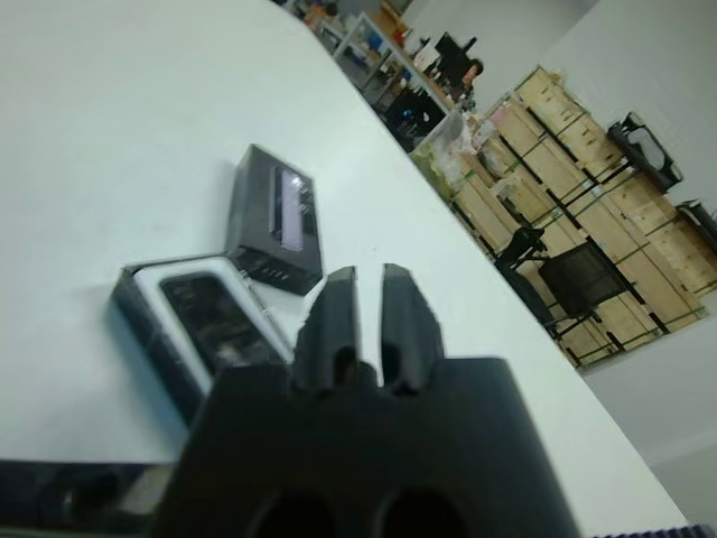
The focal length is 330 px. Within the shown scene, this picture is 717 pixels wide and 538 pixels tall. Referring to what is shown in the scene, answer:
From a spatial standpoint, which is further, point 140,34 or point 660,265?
point 660,265

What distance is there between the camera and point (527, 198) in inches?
110.09

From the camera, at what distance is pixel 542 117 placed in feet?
8.962

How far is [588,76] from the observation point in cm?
265.1

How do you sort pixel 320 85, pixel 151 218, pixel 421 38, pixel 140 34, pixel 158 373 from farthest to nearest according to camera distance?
1. pixel 421 38
2. pixel 320 85
3. pixel 140 34
4. pixel 151 218
5. pixel 158 373

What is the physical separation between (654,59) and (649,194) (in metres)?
1.047

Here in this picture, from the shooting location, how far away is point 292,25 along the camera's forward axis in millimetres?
660

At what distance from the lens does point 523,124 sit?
9.202 ft

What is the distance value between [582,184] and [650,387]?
154.9cm

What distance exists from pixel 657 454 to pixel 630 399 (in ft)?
1.294

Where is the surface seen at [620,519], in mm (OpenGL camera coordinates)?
(273, -253, -353)

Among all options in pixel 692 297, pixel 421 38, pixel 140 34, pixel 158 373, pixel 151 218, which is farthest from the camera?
pixel 421 38

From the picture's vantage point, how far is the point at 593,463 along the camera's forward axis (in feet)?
1.288

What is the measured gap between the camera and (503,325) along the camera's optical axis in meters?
0.466

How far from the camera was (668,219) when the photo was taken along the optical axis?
90.84 inches

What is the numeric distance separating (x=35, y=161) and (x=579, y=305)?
100.87 inches

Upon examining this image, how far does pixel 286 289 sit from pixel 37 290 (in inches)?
4.46

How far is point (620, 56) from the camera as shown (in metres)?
2.526

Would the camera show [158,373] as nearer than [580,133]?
Yes

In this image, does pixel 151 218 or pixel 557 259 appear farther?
pixel 557 259

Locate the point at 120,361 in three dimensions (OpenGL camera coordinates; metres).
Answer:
(-0.095, -0.028, -0.126)

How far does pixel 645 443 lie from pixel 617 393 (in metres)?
0.364

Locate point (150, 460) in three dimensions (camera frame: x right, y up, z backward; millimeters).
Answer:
(-77, -60, -115)
